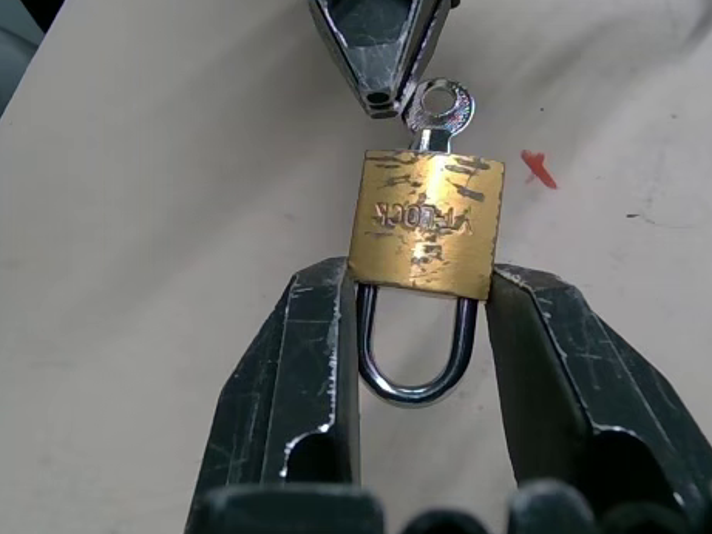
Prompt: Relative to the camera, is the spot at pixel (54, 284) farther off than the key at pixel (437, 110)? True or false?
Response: true

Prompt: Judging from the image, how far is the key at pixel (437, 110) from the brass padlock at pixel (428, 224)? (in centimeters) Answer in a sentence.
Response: A straight line from the key at pixel (437, 110) to the brass padlock at pixel (428, 224) would be 2.5 cm long.

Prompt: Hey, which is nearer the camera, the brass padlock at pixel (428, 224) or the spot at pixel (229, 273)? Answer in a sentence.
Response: Of the spot at pixel (229, 273) and the brass padlock at pixel (428, 224), the one nearer the lens is the brass padlock at pixel (428, 224).

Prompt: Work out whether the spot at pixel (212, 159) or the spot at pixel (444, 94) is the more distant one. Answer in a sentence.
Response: Out of the spot at pixel (212, 159) and the spot at pixel (444, 94), the one further from the camera is the spot at pixel (212, 159).

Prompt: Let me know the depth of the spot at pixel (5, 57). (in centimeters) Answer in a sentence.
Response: As far as I can tell, the spot at pixel (5, 57) is 36.1 cm from the camera.

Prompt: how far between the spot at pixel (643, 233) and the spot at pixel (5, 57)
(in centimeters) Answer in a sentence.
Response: distance from the spot at pixel (643, 233) to the spot at pixel (5, 57) is roughly 36.4 cm

